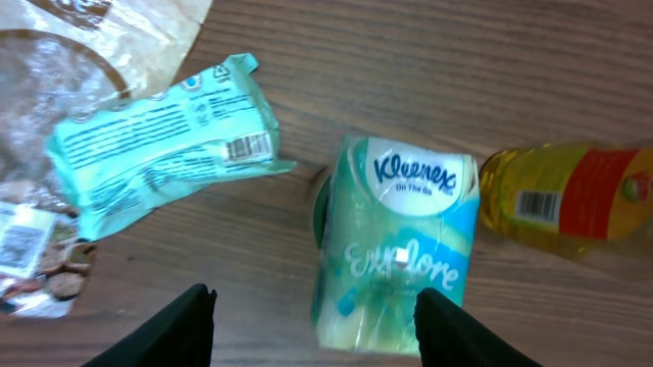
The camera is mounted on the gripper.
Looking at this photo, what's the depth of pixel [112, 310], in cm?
About 21.1 centimetres
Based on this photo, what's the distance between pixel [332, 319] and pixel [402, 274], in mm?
About 28 millimetres
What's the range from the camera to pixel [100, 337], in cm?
About 21.1 centimetres
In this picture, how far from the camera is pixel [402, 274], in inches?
About 4.4 inches
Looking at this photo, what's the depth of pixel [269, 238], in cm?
About 22.0 centimetres
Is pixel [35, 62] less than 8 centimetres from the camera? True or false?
False
